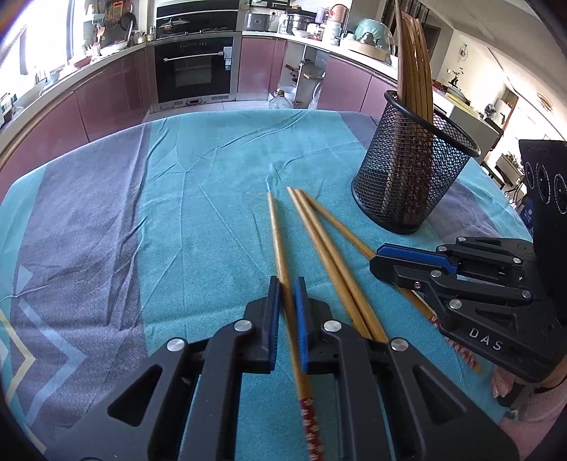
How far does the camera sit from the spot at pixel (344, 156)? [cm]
Approximately 22.9 cm
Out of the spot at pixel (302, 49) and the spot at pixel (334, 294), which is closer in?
The spot at pixel (334, 294)
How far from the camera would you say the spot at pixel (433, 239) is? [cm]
Approximately 17.6 cm
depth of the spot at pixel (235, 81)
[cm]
Approximately 175.7 cm
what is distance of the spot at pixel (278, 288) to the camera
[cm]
Approximately 11.3 cm
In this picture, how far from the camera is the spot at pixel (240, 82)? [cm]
Approximately 178.7 cm
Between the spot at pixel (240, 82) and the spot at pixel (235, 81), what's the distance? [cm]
Approximately 5.2 cm
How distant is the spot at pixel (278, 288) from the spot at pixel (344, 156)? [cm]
Approximately 17.5 cm
